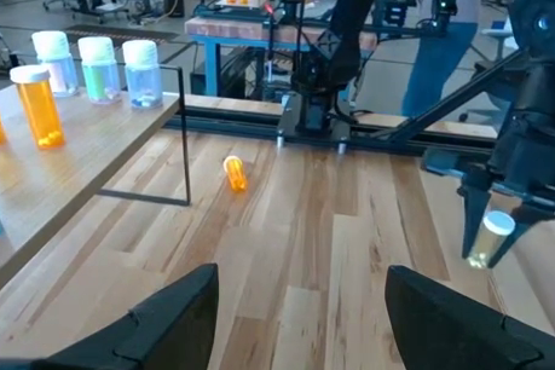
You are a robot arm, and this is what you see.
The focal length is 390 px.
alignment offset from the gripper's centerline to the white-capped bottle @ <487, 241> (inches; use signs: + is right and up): (8.1, -4.1)
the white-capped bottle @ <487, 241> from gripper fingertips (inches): 14.0
